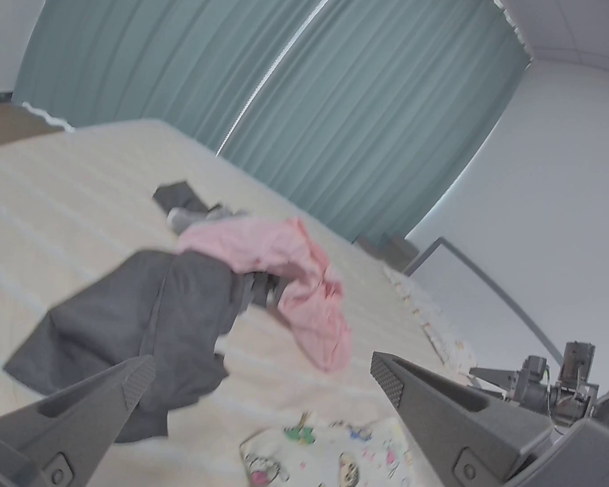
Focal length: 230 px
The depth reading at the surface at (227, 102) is 119.8cm.
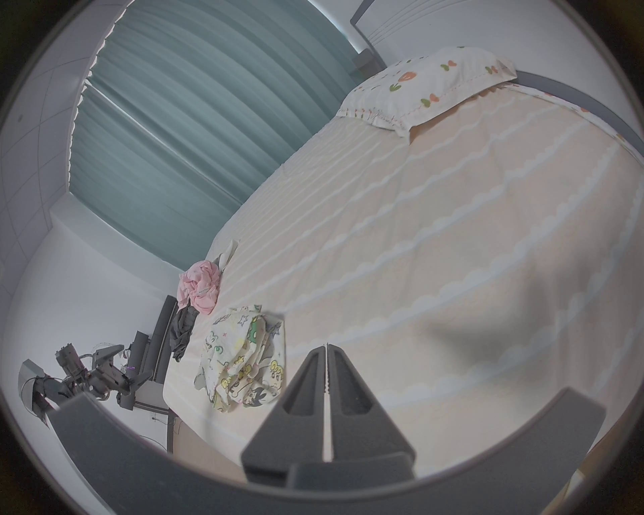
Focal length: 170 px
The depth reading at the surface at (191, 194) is 147.1cm.
